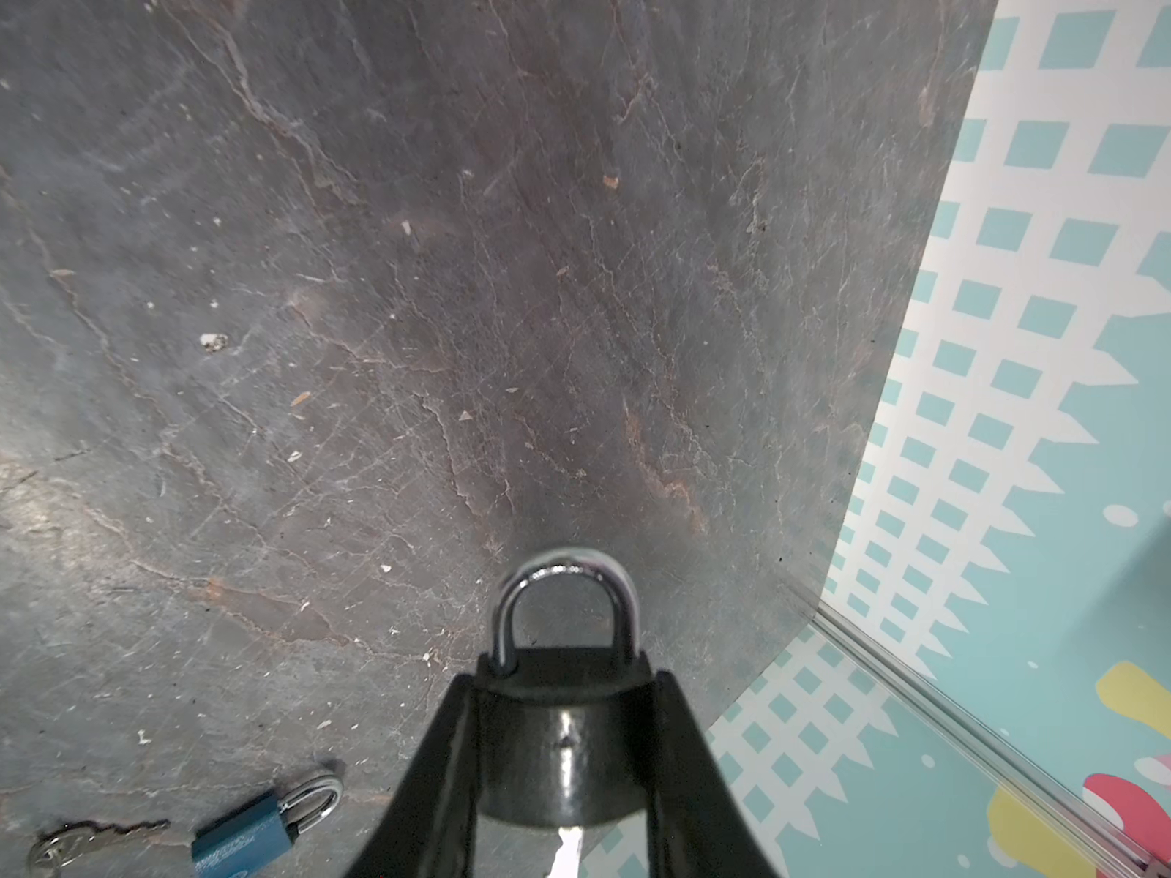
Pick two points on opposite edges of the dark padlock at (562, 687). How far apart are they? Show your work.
Physical size ≈ 3.0 cm
Edge pixels: (476, 691), (651, 684)
Size in pixels = √((651 - 476)² + (691 - 684)²) = 175 px
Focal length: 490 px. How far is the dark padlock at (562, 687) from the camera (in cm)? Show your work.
Depth = focal length · physical size / size in pixels = 490 · 3.0 / 175 = 8.4 cm
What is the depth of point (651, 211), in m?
0.227
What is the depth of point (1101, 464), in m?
0.428
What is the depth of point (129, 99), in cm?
11.8
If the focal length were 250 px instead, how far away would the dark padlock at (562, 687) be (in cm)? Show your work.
Depth = focal length · physical size / size in pixels = 250 · 3.0 / 175 = 4.3 cm
